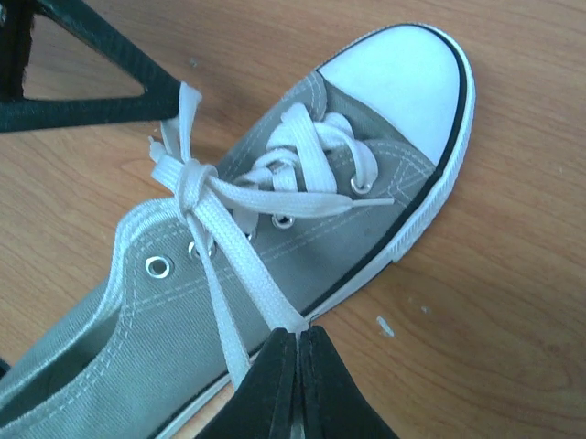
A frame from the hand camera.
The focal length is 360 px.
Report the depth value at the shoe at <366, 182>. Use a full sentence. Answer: The depth of the shoe at <366, 182> is 5.4 inches.
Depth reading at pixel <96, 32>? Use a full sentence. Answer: Pixel <96, 32> sits 5.0 inches from the camera.
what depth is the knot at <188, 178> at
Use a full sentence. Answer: The depth at the knot at <188, 178> is 4.6 inches.
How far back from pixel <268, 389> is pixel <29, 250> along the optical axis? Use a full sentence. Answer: The distance from the camera to pixel <29, 250> exceeds that to pixel <268, 389> by 5.8 inches.
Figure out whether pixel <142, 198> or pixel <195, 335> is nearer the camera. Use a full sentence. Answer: Weighing pixel <195, 335> against pixel <142, 198> for camera distance, the nearer is pixel <195, 335>.
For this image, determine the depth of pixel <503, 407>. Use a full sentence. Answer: In this image, the depth of pixel <503, 407> is roughly 5.8 inches.
